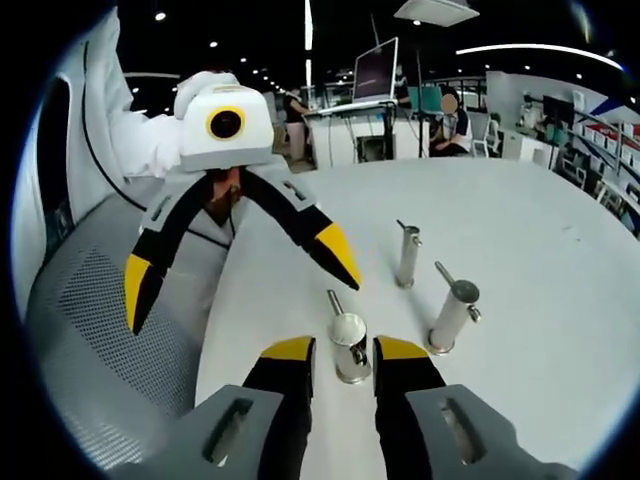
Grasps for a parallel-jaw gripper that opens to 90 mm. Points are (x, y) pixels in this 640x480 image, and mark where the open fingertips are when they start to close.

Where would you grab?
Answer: [[414, 325], [480, 305]]

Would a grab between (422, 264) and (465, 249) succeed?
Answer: No

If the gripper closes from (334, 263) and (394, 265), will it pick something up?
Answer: No

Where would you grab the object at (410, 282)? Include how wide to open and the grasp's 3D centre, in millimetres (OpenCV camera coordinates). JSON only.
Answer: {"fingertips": [[388, 257], [422, 251]], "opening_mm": 35, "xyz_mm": [66, 8, 185]}

